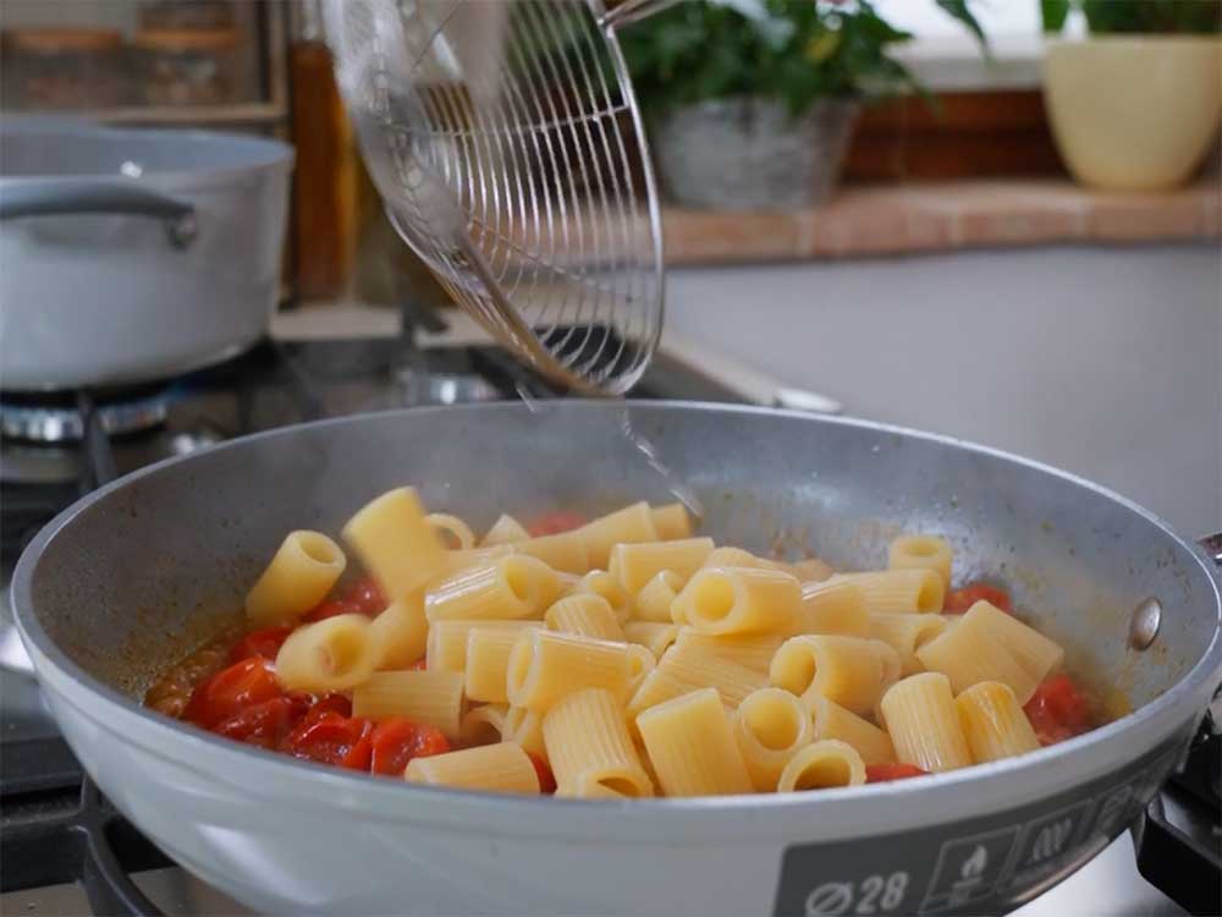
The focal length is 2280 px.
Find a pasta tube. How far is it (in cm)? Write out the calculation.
Location: (836, 669)
Edges: (771, 665), (898, 675)
Size in the image = √((898 − 771)² + (675 − 665)²) = 127 px
Physical size ≈ 2.9 cm
Depth = focal length × physical size / size in the image = 2280 × 2.9 / 127 = 52.1 cm
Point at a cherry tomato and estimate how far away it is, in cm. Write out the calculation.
Location: (232, 692)
Edges: (183, 717), (271, 671)
Size in the image = √((271 − 183)² + (717 − 671)²) = 99 px
Physical size ≈ 2.3 cm
Depth = focal length × physical size / size in the image = 2280 × 2.3 / 99 = 53.0 cm
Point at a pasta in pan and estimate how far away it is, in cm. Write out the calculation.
Location: (623, 663)
Edges: (169, 677), (1085, 699)
Size in the image = √((1085 − 169)² + (699 − 677)²) = 916 px
Physical size ≈ 20.9 cm
Depth = focal length × physical size / size in the image = 2280 × 20.9 / 916 = 52.0 cm
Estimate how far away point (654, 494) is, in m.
0.60
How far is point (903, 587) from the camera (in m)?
0.55
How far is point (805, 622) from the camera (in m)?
0.52
